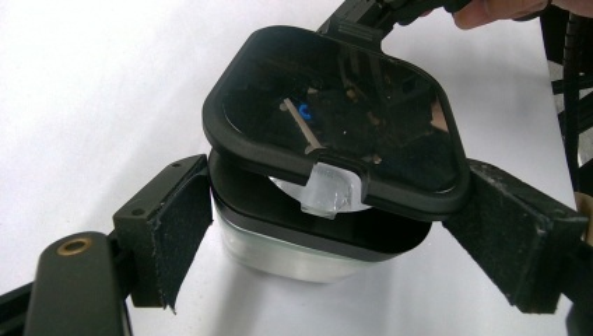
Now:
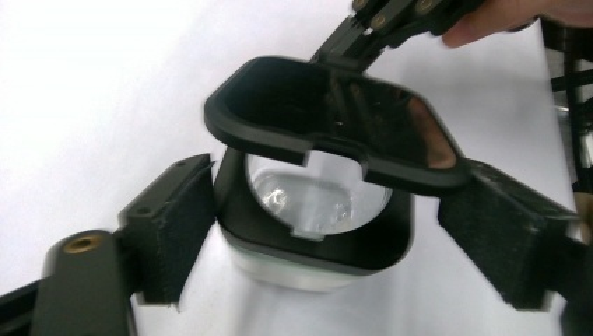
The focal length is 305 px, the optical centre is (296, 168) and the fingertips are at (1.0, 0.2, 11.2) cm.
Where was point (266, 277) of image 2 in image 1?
[261, 264]
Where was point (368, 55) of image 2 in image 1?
[382, 26]
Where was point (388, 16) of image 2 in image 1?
out of view
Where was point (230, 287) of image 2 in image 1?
[219, 276]
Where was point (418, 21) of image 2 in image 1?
out of view
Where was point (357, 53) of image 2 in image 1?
[371, 23]
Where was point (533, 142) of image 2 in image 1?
[534, 138]
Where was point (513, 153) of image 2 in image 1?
[515, 147]
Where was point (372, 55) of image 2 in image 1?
[385, 27]
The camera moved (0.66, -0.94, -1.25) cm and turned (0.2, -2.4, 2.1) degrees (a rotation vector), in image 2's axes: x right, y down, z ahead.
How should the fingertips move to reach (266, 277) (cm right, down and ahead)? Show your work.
Same point in image 1: (261, 264)
Lens distortion: small
Corrected for the turn = (261, 264) rotated by (-0.2, 2.4, -2.1) degrees = (277, 266)
Disparity in x = 277 − 266 = 11 px
Pixels from centre = 277 − 296 = -19 px
Depth = (focal length × move right − pixels from centre × move ahead) / disparity = (305 × 0.66 − (-19) × (-1.25)) / 11 = (201.3 − 23.75) / 11 = 177.55 / 11 = 16.1 cm
Right of the camera = (x − centre x) × depth / focal length = (266 − 296) × 16.1 / 305 = -1.6 cm
Down from the camera = (y − centre y) × depth / focal length = (277 − 168) × 16.1 / 305 = 5.8 cm
Offset = (right, down, depth) − fingertips = (-1.6, 5.8, 16.1) − (1.0, 0.2, 11.2) = (-2.6, 5.6, 4.9) cm
Between the fingers? no
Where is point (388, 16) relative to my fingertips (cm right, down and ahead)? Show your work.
Same point in image 1: out of view, so can't triangulate
Estimated depth ≈ 14.8 cm
Right of the camera = (x − centre x) × depth / focal length = (388 − 296) × 14.8 / 305 = 4.5 cm
Down from the camera = (y − centre y) × depth / focal length = (16 − 168) × 14.8 / 305 = -7.4 cm
Offset = (right, down, depth) − fingertips = (4.5, -7.4, 14.8) − (1.0, 0.2, 11.2) = (3.5, -7.6, 3.6) cm
Between the fingers? no
